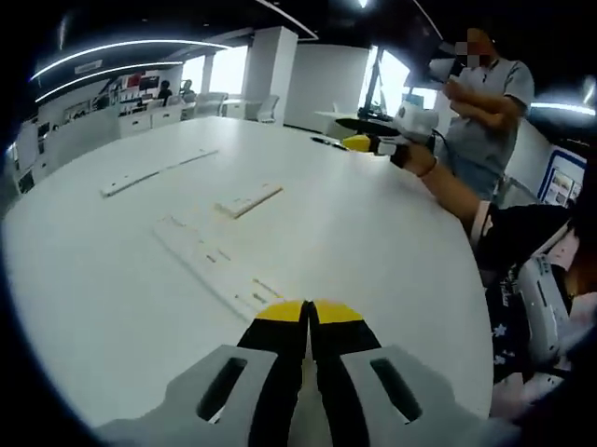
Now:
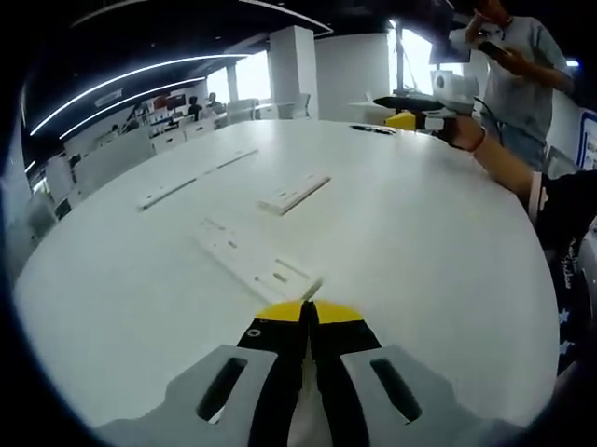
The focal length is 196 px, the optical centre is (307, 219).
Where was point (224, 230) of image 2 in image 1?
[184, 228]
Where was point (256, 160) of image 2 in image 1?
[218, 161]
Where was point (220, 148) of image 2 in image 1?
[184, 142]
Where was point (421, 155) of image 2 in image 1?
[373, 174]
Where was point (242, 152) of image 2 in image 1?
[205, 150]
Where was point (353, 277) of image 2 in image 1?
[295, 280]
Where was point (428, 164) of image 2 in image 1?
[379, 184]
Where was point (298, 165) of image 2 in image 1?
[255, 171]
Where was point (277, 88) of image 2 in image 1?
[249, 86]
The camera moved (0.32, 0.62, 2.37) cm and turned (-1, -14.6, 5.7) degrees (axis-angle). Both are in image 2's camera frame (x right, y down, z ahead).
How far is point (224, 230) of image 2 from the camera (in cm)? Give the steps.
In image 1: (184, 228)
Lens distortion: too large to triangulate
Depth by eye ≈ 20.4 cm
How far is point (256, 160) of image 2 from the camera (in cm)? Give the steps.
In image 1: (218, 161)
Lens distortion: too large to triangulate
Depth by eye ≈ 38.5 cm
